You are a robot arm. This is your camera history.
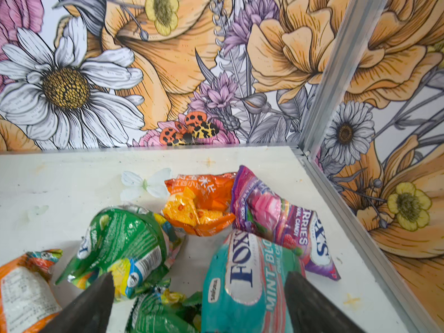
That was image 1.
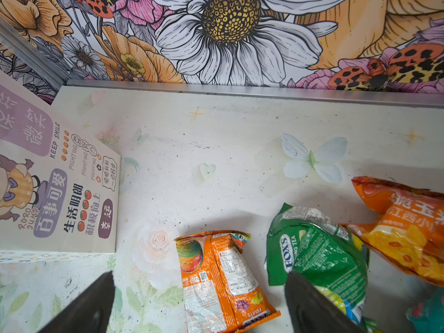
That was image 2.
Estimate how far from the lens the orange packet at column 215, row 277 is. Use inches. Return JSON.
{"answer_in": 10.5}

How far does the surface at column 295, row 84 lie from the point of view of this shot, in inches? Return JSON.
{"answer_in": 16.6}

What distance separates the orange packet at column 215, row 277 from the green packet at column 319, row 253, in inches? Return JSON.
{"answer_in": 5.5}

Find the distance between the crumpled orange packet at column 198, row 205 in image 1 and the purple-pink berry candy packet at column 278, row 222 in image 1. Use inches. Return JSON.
{"answer_in": 4.0}

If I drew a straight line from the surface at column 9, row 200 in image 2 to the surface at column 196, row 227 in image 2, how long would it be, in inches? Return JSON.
{"answer_in": 10.3}

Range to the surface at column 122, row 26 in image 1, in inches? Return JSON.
{"answer_in": 13.1}

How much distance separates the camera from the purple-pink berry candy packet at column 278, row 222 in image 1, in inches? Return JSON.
{"answer_in": 9.0}

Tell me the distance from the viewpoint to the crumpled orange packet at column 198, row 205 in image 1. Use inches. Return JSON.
{"answer_in": 9.6}

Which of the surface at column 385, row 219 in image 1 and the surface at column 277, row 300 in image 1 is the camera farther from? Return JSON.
{"answer": "surface at column 385, row 219 in image 1"}

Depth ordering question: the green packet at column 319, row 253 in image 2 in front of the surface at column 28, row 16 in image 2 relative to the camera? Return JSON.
{"answer": true}

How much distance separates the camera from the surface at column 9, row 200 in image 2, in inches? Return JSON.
{"answer_in": 7.4}

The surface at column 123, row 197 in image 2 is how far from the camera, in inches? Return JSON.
{"answer_in": 15.3}

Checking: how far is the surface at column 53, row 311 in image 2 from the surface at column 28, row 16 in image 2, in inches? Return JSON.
{"answer_in": 25.5}

